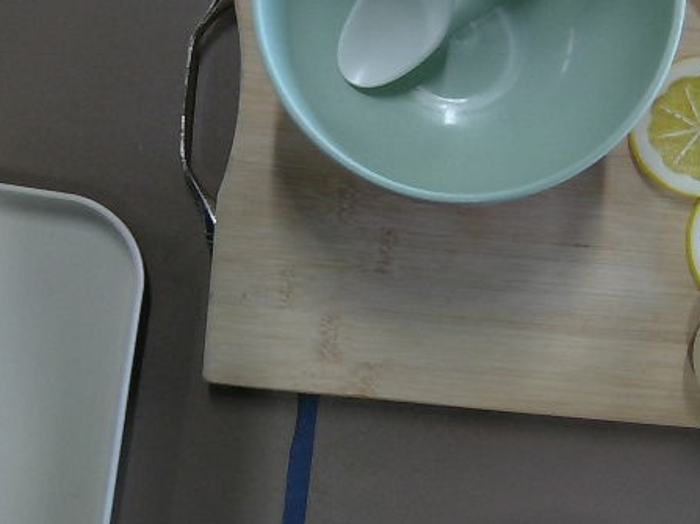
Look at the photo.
distance camera to the wooden board at <520, 315>: 30.2 centimetres.
depth to the green bowl at <465, 32>: 28.0 centimetres.
point <509, 301> depth (from camera): 30.2 centimetres.
d(the green bowl at <465, 32>, point <503, 382>): 14.4 centimetres.
